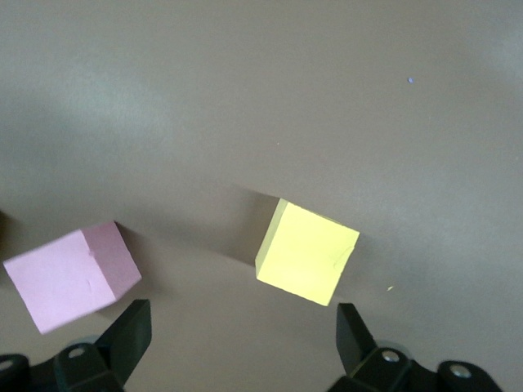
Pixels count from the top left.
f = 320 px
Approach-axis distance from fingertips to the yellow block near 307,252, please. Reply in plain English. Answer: 3.0 inches or so.
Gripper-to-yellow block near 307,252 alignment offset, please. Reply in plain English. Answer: Shift 1.7 inches to the right and 0.6 inches up.
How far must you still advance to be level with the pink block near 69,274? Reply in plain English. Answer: It's 2.7 inches.
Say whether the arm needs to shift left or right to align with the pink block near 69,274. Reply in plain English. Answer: Going by the photo, left.
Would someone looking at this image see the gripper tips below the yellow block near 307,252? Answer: Yes.
